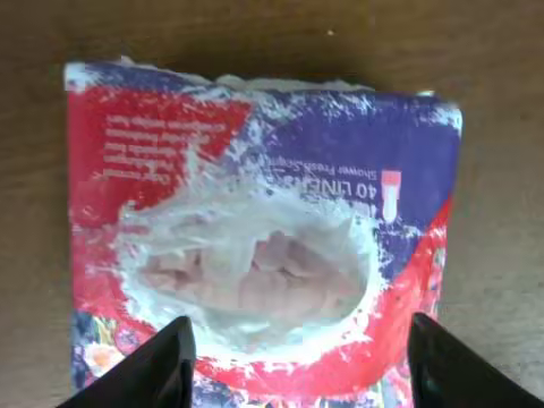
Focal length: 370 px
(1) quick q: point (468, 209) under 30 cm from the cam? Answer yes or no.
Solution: Yes
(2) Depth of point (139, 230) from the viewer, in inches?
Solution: Approximately 4.7 in
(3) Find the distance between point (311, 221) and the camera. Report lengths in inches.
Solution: Approximately 4.5 in
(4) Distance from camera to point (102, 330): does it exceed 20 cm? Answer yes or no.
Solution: No
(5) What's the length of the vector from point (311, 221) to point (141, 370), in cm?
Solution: Approximately 6.1 cm
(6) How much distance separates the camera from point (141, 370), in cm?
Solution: Approximately 7.2 cm
